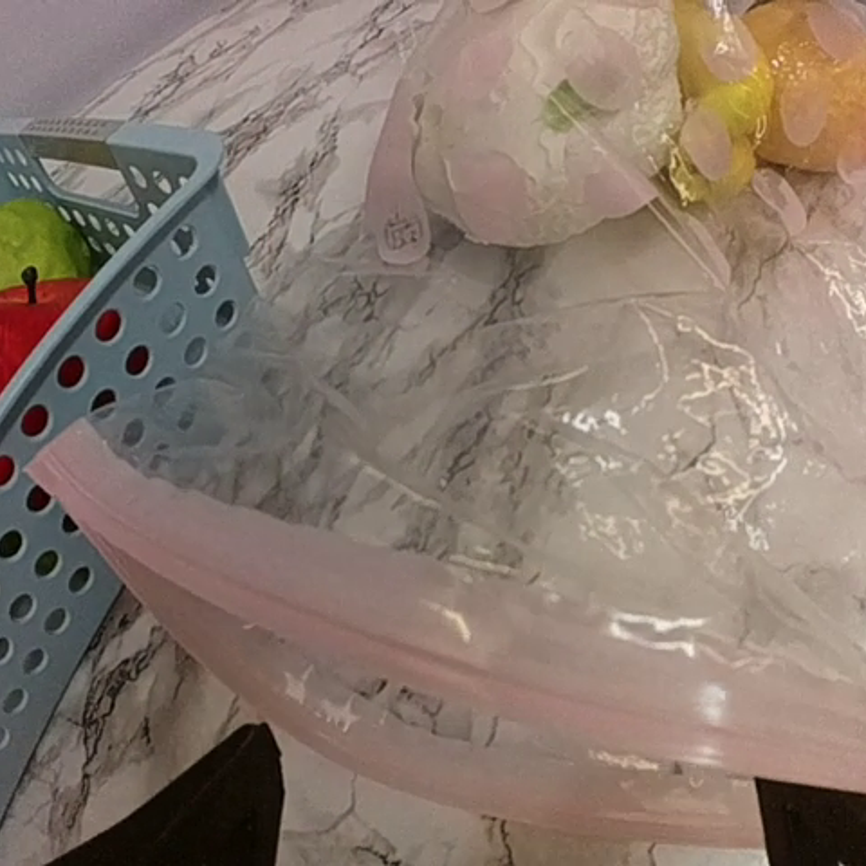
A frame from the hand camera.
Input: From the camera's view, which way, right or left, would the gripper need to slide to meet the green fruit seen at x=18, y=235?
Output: left
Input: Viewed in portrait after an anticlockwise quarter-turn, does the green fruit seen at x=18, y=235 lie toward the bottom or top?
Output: bottom
